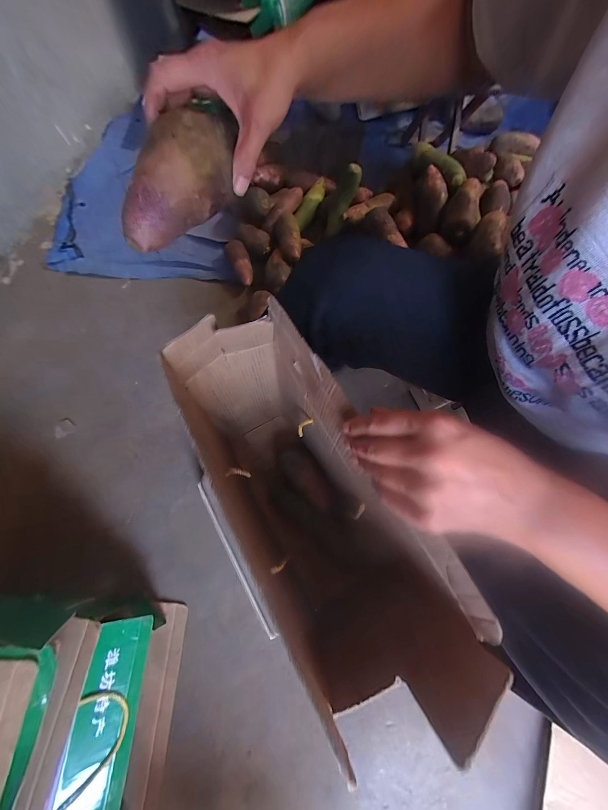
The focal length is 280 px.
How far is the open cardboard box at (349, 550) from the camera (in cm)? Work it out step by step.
Edges: (234, 326), (461, 770)
Physical span ~ 69.6 cm
Span in the image = sqrt((461 - 234)**2 + (770 - 326)**2) = 499 px
Depth = focal length * physical span / span in the image = 280 * 69.6 / 499 = 39.1 cm
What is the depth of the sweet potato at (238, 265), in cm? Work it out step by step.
Edges: (229, 241), (251, 285)
Physical span ~ 15.3 cm
Span in the image = sqrt((251 - 229)**2 + (285 - 241)**2) = 49 px
Depth = focal length * physical span / span in the image = 280 * 15.3 / 49 = 87.4 cm
